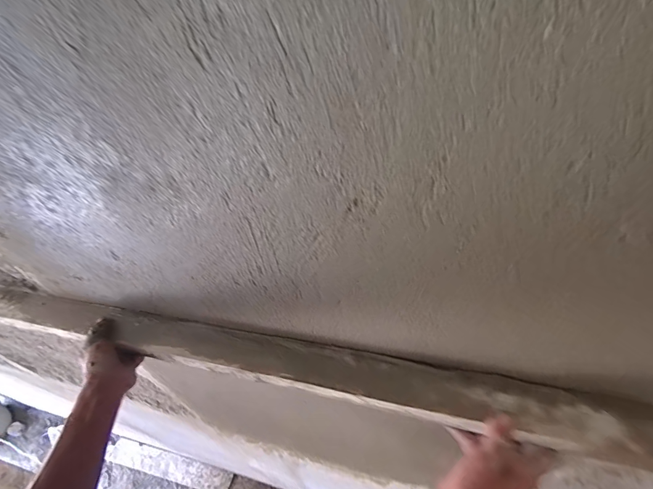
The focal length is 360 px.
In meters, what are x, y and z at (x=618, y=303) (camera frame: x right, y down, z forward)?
(0.220, 0.045, 0.276)

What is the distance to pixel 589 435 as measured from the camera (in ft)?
1.16

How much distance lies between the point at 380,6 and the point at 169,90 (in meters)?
0.14

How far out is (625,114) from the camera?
0.18m

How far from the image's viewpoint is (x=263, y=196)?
0.29 meters

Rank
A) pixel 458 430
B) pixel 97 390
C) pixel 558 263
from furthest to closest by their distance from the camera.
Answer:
pixel 97 390 → pixel 458 430 → pixel 558 263

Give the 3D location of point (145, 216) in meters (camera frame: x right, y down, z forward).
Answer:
(-0.178, -0.027, 0.352)

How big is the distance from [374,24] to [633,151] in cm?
14.5

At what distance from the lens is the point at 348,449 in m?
1.13

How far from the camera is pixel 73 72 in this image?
9.54 inches

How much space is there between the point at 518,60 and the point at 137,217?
0.34 metres

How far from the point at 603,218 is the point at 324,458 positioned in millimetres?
1182

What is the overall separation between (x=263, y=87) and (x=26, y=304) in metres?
0.65

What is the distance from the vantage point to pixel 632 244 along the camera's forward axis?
0.23m

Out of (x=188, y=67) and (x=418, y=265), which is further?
(x=418, y=265)

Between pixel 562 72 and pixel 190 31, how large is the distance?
0.615ft

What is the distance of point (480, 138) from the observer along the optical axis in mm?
205

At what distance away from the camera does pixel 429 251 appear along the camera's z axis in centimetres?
28.6

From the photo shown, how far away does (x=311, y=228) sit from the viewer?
0.30 metres

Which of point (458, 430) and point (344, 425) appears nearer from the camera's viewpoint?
point (458, 430)

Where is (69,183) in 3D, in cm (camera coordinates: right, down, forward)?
(-24.7, -5.8, 34.6)

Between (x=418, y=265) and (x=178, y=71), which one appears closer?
(x=178, y=71)

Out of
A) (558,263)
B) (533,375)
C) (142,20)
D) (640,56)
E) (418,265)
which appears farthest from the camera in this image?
(533,375)
